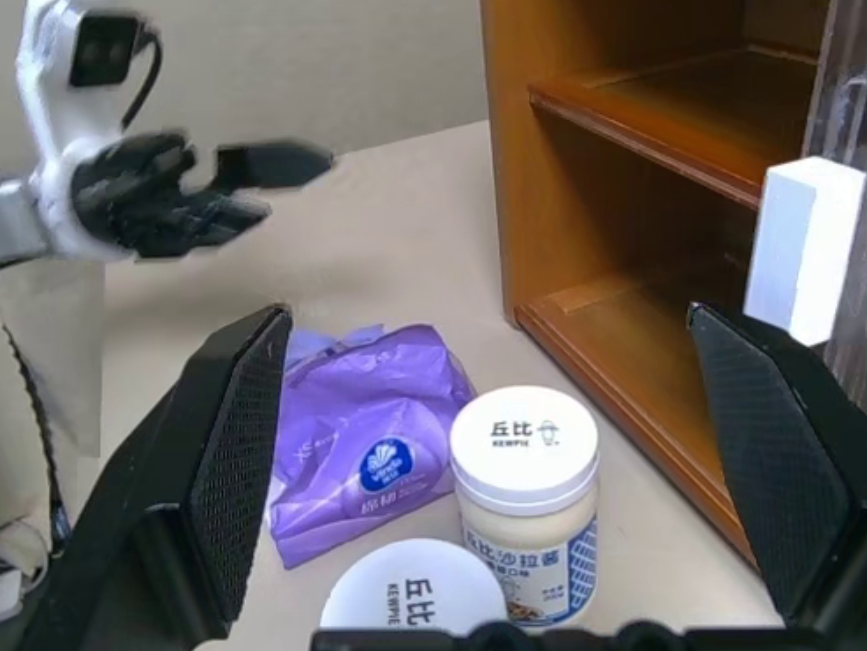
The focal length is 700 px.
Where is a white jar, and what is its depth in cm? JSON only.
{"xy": [523, 438], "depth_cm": 23.4}
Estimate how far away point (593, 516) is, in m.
0.237
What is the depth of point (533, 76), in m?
0.337
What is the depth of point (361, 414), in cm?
30.2
